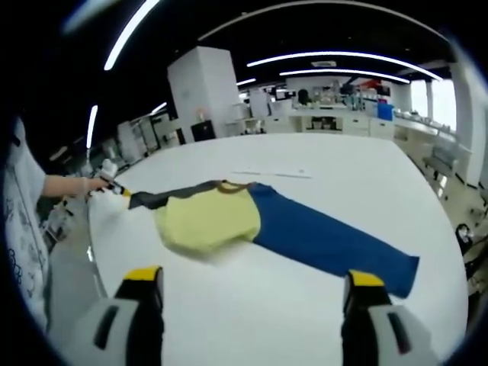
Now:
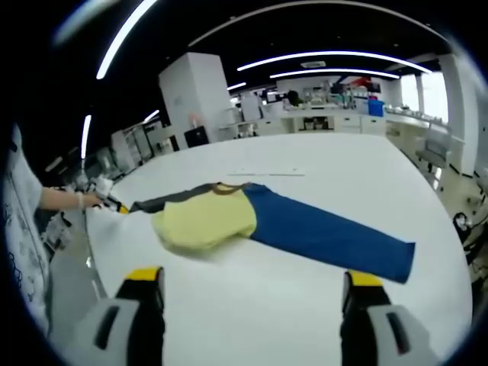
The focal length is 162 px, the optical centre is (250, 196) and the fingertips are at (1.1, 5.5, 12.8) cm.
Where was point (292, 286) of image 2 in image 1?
[293, 294]
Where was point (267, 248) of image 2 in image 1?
[270, 254]
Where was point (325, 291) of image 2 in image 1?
[326, 301]
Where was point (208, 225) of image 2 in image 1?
[211, 225]
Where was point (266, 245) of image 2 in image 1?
[269, 251]
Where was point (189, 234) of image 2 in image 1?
[191, 233]
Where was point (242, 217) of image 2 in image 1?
[246, 219]
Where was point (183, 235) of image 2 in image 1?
[185, 235]
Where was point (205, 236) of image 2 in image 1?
[208, 237]
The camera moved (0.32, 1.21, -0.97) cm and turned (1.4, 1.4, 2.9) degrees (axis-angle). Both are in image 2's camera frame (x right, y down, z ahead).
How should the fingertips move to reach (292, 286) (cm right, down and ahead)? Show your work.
Match in image 1: (293, 294)
Lens distortion: too large to triangulate
Depth by eye ≈ 19.9 cm
Right of the camera ≈ 5.9 cm
Down from the camera ≈ 12.8 cm
From the fingertips = (right, down, depth) - fingertips = (5.9, 12.8, 19.9) - (1.1, 5.5, 12.8) = (4.8, 7.3, 7.1) cm
Between the fingers? no
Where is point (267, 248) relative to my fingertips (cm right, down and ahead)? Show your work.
Match in image 1: (270, 254)
Lens distortion: small
With the camera's turn undone = (270, 254) rotated by (-1.4, -1.4, -2.9) degrees = (269, 257)
Disparity in y = 257 - 248 = 9 px, too small to triangulate
Depth by eye ≈ 28.0 cm
Right of the camera ≈ 2.9 cm
Down from the camera ≈ 9.5 cm
From the fingertips = (right, down, depth) - fingertips = (2.9, 9.5, 28.0) - (1.1, 5.5, 12.8) = (1.8, 4.0, 15.2) cm
Between the fingers? no
